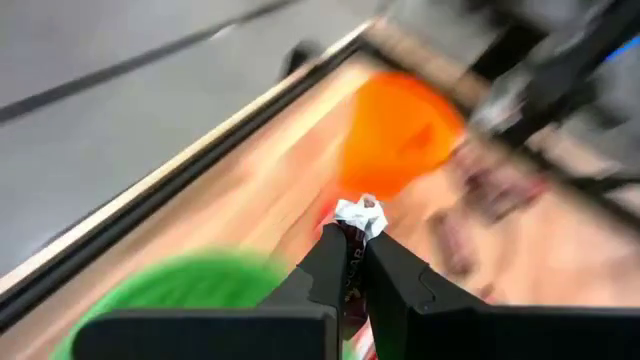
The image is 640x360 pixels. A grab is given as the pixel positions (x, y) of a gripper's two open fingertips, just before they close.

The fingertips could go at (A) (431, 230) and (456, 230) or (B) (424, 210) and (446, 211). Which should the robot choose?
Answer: A

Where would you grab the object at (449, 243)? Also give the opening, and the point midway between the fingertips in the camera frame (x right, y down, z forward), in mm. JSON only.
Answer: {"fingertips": [[437, 248], [467, 248]], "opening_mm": 53, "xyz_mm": [183, 92, 456]}

